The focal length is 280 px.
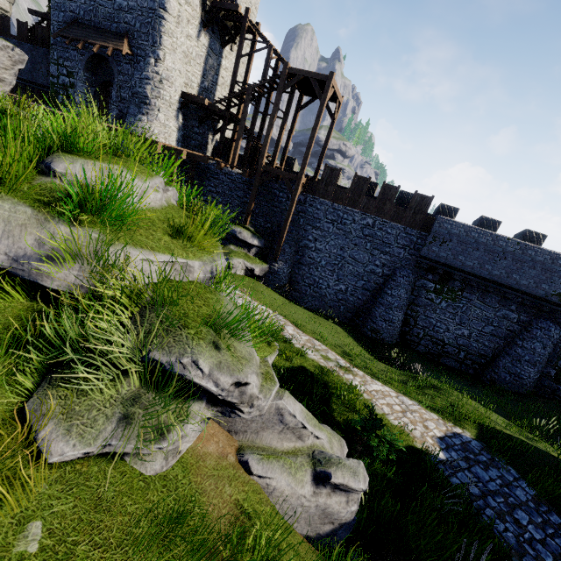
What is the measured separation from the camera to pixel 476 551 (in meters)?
5.65

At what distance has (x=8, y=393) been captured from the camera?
258cm

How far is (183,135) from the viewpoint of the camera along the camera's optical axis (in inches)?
824

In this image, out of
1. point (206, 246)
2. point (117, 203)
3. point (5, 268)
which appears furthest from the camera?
point (206, 246)

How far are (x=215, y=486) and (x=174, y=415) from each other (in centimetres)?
109

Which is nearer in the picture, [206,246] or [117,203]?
[117,203]

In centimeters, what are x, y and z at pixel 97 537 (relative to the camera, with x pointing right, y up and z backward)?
(-142, -200, -218)

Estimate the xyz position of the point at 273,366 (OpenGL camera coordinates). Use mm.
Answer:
(-225, -2955, -9602)

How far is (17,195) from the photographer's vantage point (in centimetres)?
333

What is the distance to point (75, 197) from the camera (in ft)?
11.4

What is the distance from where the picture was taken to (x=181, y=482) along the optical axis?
2.93m

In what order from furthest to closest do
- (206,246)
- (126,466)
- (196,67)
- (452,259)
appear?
(196,67) > (452,259) > (206,246) > (126,466)

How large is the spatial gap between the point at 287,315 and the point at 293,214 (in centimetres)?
843

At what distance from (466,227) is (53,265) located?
1942cm

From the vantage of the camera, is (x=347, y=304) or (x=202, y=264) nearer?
(x=202, y=264)

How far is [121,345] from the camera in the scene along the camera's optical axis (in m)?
2.78

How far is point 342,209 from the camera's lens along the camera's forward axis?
19250 mm

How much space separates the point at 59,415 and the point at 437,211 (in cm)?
2356

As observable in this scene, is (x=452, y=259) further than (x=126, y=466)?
Yes

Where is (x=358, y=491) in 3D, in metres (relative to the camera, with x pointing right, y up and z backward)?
(1.11, -2.97, -3.95)

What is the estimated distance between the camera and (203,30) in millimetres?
19266

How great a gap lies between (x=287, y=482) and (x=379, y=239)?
684 inches

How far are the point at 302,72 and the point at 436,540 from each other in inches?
833
